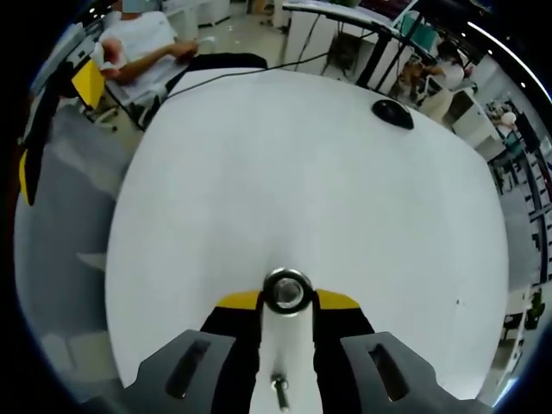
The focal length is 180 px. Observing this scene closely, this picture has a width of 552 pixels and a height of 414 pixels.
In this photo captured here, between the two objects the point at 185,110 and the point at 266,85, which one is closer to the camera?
the point at 185,110

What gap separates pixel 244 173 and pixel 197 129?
0.113 metres

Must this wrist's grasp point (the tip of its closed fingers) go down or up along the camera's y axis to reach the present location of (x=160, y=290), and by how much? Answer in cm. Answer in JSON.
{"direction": "down", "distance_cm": 2.9}

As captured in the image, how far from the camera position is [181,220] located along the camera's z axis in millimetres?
191

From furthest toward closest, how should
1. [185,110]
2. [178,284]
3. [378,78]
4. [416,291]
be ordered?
1. [378,78]
2. [185,110]
3. [416,291]
4. [178,284]

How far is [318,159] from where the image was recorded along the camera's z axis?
237mm

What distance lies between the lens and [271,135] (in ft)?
0.796

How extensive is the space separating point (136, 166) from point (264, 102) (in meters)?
0.229

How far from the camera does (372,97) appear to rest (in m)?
0.319

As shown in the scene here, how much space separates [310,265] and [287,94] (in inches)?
11.11

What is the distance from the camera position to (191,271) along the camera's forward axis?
174 mm

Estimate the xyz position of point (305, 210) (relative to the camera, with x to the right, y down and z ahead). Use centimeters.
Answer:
(2.7, -0.1, 21.2)

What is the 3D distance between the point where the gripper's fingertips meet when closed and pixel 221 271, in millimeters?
86

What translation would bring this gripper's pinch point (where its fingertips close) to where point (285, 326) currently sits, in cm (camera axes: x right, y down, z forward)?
(-0.1, 6.0, 4.1)

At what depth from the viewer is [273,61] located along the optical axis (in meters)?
1.568

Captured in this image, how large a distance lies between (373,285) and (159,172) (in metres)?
0.314

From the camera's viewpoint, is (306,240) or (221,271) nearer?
(221,271)

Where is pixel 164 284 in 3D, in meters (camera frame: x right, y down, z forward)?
(-0.133, 0.083, 0.164)

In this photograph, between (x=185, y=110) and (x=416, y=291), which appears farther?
(x=185, y=110)

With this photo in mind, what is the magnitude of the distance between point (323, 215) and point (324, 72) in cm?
192.7

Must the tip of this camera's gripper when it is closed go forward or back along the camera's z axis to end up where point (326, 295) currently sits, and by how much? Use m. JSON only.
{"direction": "back", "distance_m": 0.029}

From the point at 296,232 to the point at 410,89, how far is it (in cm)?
213.5

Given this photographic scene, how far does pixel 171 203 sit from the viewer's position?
7.69 inches

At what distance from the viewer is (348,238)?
0.206m

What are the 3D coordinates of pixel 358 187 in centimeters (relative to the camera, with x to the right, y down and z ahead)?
(10.3, -3.1, 23.1)

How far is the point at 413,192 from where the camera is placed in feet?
0.800

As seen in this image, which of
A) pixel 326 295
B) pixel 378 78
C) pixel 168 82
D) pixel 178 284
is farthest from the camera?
pixel 378 78
